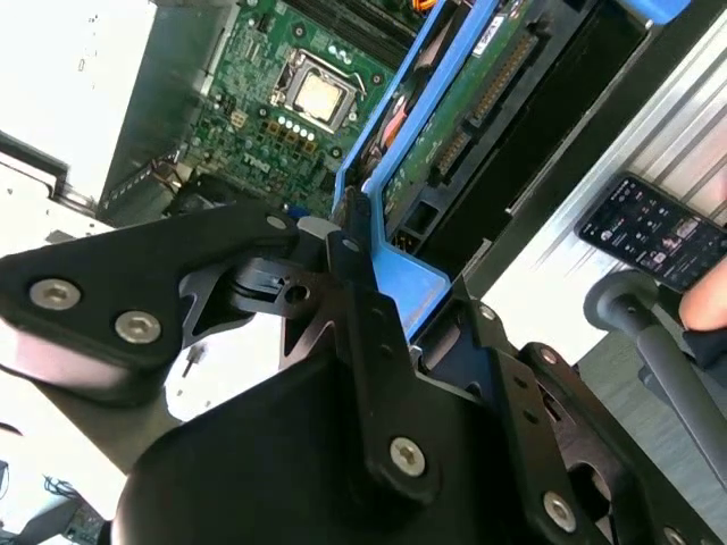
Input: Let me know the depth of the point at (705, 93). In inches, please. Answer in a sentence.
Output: The camera is separated from the point at (705, 93) by 16 inches.
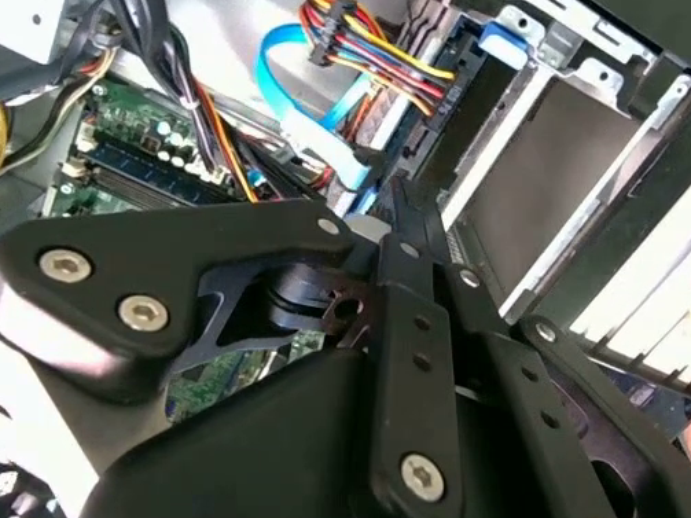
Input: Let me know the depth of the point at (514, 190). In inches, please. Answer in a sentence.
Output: The camera is separated from the point at (514, 190) by 12 inches.
